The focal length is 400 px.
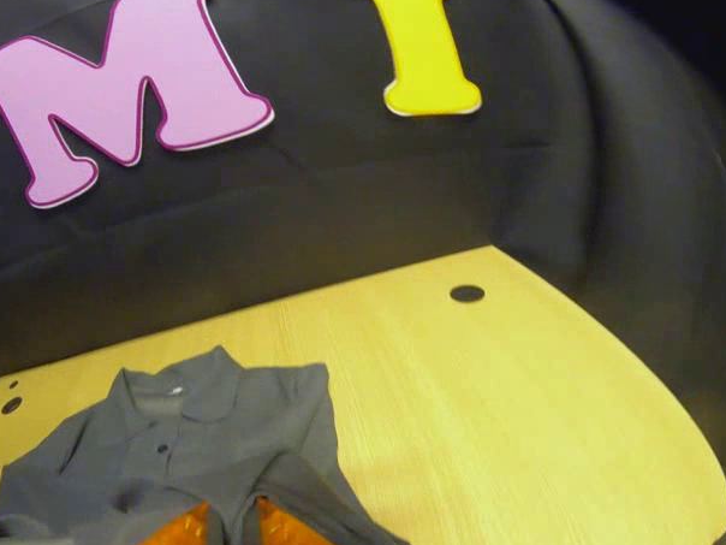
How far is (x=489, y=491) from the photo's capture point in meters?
0.27

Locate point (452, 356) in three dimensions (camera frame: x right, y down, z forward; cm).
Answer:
(11.3, 10.7, 45.2)

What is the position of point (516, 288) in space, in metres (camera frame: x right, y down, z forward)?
(0.245, 0.016, 0.576)

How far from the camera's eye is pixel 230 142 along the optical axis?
0.46 m

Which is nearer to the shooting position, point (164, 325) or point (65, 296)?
point (65, 296)

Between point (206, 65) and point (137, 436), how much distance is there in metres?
0.55

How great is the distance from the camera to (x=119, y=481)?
0.30 metres

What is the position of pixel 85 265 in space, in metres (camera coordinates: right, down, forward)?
(-0.407, -0.029, 0.472)

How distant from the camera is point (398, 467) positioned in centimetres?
30.7

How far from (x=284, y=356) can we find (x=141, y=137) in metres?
0.38

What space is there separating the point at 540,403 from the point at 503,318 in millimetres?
175

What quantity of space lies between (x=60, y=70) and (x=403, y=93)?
0.45m

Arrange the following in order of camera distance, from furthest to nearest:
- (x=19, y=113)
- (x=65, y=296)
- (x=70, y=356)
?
1. (x=70, y=356)
2. (x=65, y=296)
3. (x=19, y=113)

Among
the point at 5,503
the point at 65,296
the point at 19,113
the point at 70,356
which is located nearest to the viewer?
the point at 5,503

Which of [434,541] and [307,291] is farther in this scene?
[307,291]

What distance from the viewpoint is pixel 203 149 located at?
0.45 m

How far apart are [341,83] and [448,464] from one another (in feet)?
1.68

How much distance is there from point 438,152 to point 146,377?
591mm

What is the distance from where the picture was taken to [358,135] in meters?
0.52

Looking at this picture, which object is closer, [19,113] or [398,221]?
[19,113]

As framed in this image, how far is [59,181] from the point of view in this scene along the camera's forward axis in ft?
1.26

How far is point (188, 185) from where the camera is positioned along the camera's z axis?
0.47 meters

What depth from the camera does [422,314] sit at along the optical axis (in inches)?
21.72
